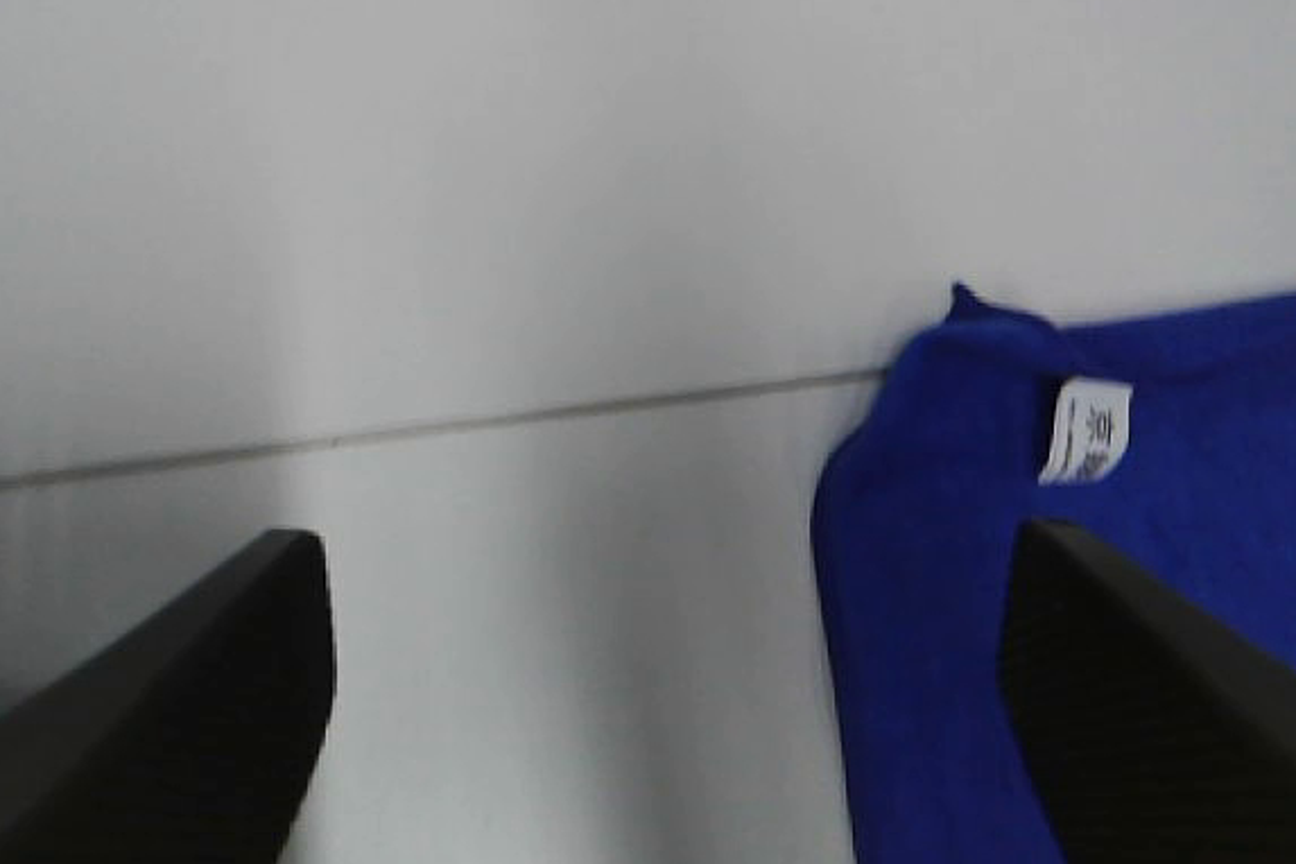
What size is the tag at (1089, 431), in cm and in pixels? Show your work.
Real size ≈ 3.0 cm
Opposite edges: (1078, 482), (1102, 381)
Size in pixels = √((1102 − 1078)² + (482 − 381)²) = 104 px
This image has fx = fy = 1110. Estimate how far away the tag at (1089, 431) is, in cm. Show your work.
Distance = focal length × real size / size in pixels = 1110 × 3.0 / 104 = 32.0 cm
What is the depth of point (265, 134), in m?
0.353
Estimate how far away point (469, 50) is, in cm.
36.8
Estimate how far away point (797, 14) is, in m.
0.382
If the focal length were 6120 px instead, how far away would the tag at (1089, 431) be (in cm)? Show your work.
Distance = focal length × real size / size in pixels = 6120 × 3.0 / 104 = 176.5 cm
